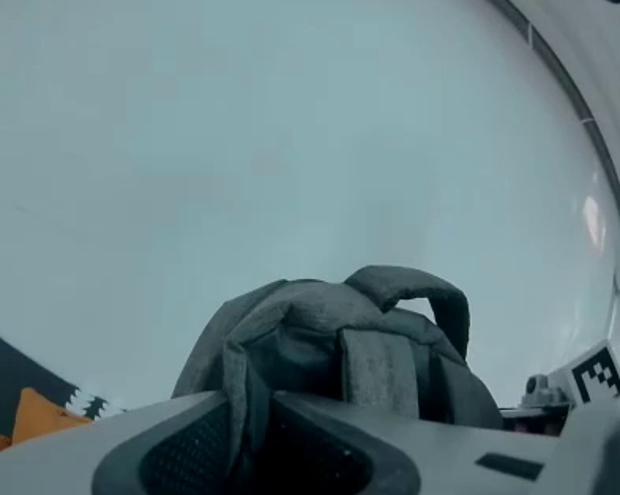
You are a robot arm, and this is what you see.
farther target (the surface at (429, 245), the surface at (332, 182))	the surface at (429, 245)
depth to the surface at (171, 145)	15 inches
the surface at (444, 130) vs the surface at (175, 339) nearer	the surface at (175, 339)
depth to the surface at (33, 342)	10 inches
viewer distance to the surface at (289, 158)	18 inches
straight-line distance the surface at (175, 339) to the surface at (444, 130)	32 inches
